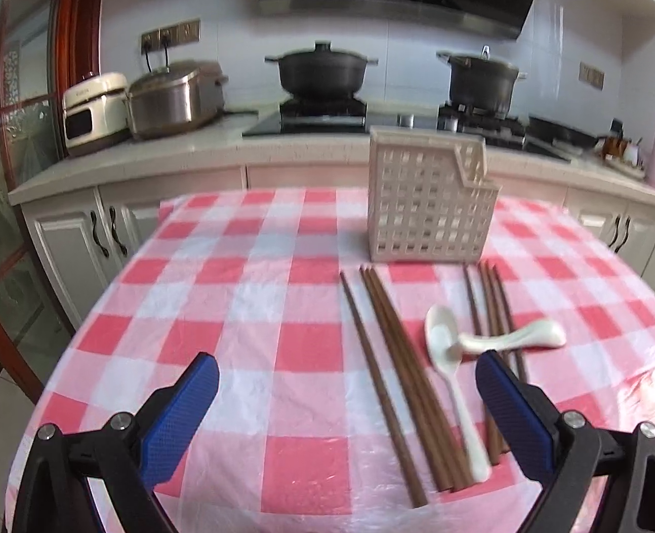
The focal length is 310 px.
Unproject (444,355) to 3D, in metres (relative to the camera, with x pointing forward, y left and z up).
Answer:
(0.237, -0.096, -0.074)

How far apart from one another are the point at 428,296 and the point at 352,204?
25.2cm

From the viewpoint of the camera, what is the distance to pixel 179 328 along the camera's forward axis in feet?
0.908

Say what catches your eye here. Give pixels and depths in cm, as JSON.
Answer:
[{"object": "basket", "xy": [427, 198], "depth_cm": 31.4}]

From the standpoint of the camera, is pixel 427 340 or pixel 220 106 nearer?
pixel 427 340

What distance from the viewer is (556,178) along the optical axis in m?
0.537

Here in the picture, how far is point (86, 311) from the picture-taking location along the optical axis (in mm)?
780

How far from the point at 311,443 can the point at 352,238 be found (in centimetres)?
28.5

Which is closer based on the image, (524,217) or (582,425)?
(582,425)

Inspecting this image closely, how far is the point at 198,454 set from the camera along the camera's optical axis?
174 millimetres

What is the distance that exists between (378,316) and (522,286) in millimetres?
191

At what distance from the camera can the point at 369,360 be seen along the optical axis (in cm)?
24.5

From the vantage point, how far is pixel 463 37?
83.3 centimetres

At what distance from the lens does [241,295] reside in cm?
32.0

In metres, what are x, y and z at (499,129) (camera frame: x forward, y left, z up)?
(0.698, -0.462, 0.374)

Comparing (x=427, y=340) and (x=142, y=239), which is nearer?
(x=427, y=340)

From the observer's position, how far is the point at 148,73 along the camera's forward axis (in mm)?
639

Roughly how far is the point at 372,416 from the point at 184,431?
154 millimetres
